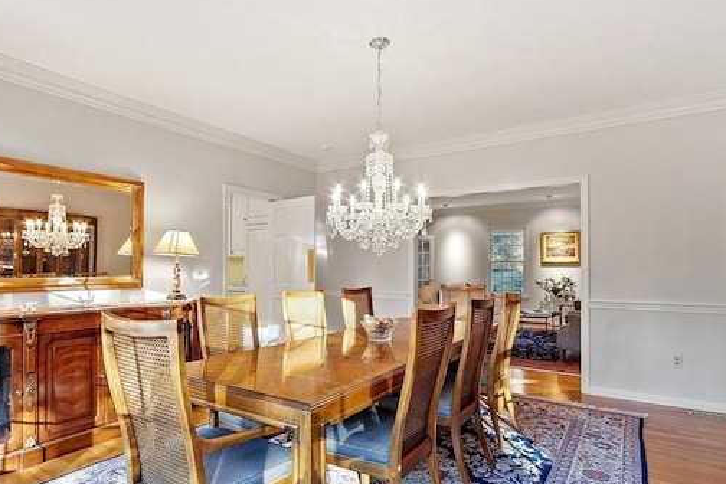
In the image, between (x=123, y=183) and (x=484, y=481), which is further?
(x=123, y=183)

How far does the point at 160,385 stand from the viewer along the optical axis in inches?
57.7

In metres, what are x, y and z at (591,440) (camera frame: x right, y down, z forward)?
(1.59, 1.38, 3.14)

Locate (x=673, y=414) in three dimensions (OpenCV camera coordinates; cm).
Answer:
(258, 144, 378)

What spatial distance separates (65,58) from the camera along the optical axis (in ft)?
10.2

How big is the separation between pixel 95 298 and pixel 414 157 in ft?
12.1

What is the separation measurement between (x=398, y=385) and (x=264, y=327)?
3.29 m

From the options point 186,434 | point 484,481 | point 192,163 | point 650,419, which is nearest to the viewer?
point 186,434

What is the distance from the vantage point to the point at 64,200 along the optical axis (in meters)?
3.42

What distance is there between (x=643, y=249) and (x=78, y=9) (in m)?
4.71

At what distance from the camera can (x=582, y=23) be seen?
2.79 m

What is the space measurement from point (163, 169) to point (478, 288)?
3210mm

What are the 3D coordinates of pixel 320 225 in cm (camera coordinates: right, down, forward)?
(-57, -21, 598)

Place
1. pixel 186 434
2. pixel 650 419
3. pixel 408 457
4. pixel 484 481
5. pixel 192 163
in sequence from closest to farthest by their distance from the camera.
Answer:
pixel 186 434 < pixel 408 457 < pixel 484 481 < pixel 650 419 < pixel 192 163

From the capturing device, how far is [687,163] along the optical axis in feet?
13.4

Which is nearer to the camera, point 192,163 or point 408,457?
point 408,457

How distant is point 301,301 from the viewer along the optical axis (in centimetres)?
323

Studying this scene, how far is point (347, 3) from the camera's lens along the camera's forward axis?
2552mm

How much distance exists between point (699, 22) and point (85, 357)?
4.40m

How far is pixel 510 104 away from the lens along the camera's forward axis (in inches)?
163

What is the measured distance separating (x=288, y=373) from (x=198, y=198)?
2.97 meters

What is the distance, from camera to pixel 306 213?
5.09 m
